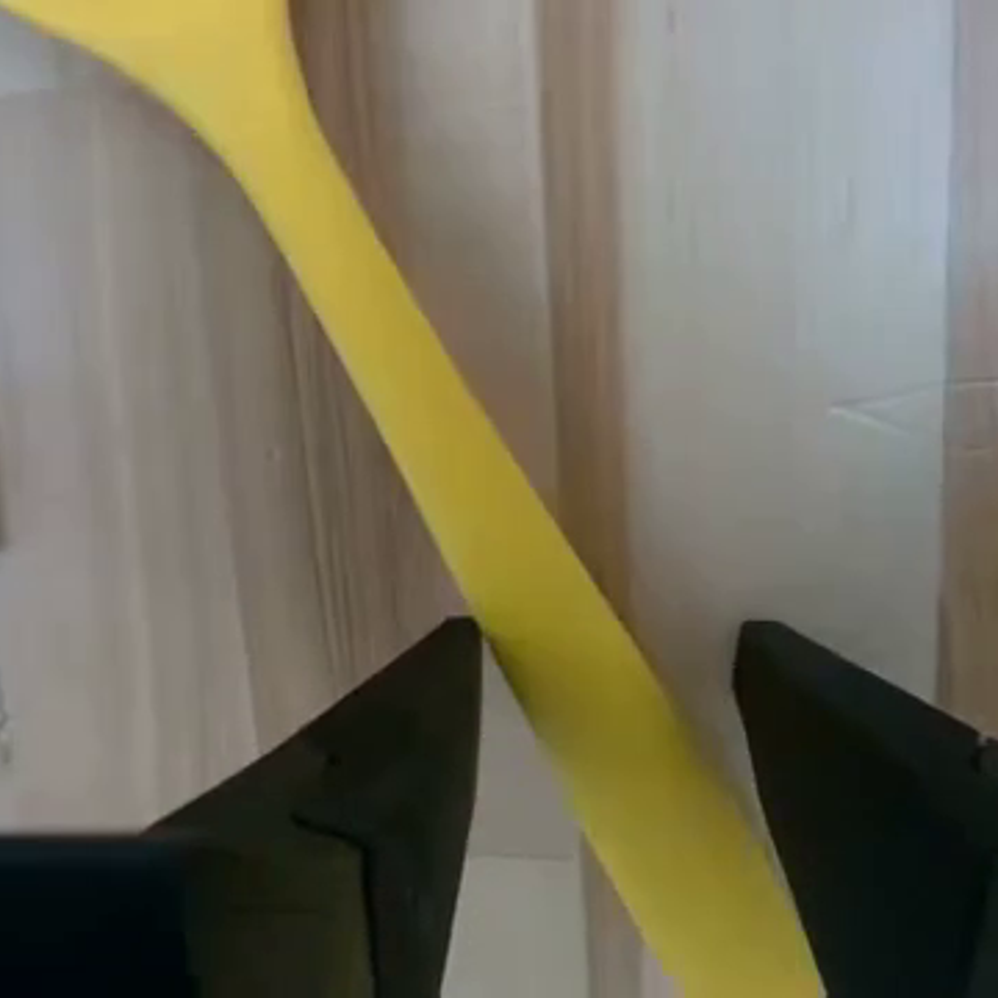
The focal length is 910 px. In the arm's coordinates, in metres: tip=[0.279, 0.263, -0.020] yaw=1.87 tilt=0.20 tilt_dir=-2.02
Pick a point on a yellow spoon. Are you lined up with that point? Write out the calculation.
Yellow spoon: at (447, 456)
Where the gripper would land: (618, 656)
Error right in the image ≈ -0.017 m
Error up in the image ≈ 0.026 m
Image right, in the arm's axes = (cos(yaw), sin(yaw)) = (cos(1.87), sin(1.87)) = (-0.295, 0.956)
Image up, in the arm's axes = (-sin(yaw), cos(yaw)) = (-0.956, -0.295)
Move = error right * image right + error up * image up = -0.017 * (-0.295, 0.956) + 0.026 * (-0.956, -0.295) = (-0.020, -0.024) m
Target = tip + move = (0.279, 0.263) + (-0.020, -0.024) = (0.259, 0.239) m
Distance to move = sqrt((-0.020)^2 + (-0.024)^2) = 0.031 m
Lined up (within 0.02 m)? 0.031 >= 0.02, so no
